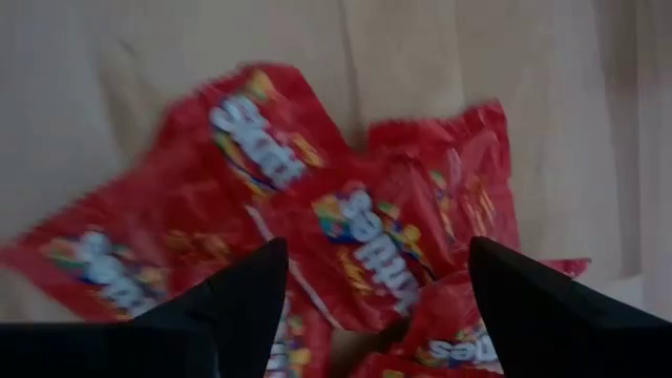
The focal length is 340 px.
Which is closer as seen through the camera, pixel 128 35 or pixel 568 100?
pixel 128 35

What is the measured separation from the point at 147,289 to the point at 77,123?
0.065 meters

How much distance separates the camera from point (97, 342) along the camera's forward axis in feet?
0.119

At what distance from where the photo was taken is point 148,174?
12.2 centimetres

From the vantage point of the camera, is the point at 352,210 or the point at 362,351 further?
the point at 362,351

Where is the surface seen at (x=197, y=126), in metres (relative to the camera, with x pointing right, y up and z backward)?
(-0.050, 0.023, -0.121)

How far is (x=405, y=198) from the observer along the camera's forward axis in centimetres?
12.2

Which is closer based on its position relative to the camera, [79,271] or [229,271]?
[229,271]

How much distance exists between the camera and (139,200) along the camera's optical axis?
12.1 centimetres

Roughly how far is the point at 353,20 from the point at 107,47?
9.2cm

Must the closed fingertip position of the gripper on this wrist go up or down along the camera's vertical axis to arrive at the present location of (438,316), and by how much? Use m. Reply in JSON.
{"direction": "down", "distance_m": 0.030}

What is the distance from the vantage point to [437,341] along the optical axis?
0.136 m

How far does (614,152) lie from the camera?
167mm

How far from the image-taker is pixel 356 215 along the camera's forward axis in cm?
12.3

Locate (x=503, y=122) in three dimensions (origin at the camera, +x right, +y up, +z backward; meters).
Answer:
(0.072, 0.030, -0.149)

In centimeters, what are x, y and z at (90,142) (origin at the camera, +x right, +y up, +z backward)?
(-9.1, 1.8, -12.4)

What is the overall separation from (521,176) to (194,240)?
144 mm

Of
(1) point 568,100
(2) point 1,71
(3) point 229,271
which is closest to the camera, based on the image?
(3) point 229,271

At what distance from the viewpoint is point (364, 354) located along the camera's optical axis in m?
0.153

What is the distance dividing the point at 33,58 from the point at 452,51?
0.158 metres

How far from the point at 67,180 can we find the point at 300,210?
0.284 ft

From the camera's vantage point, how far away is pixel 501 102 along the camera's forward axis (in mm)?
153

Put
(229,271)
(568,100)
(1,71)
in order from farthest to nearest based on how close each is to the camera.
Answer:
1. (568,100)
2. (1,71)
3. (229,271)

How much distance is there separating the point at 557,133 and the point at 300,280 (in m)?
0.135

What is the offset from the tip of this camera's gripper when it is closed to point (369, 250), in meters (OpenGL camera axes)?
(0.000, -0.003, -0.015)

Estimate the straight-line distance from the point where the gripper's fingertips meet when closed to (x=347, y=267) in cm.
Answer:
2.0

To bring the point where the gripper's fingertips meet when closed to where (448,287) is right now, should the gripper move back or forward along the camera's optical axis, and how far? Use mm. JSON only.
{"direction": "forward", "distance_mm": 19}
